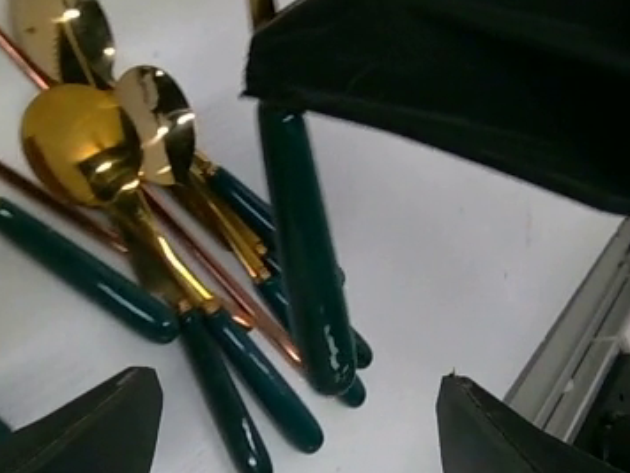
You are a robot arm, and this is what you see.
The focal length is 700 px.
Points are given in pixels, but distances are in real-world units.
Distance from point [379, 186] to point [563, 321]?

Approximately 8.6 in

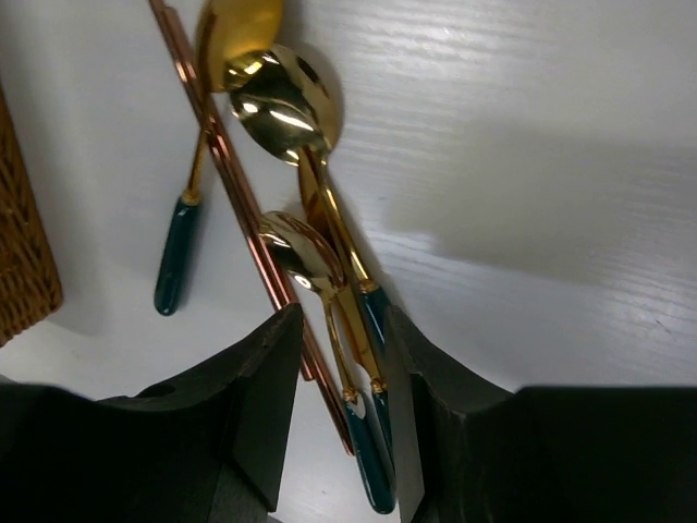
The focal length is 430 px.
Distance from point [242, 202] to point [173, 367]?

Approximately 5.8 in

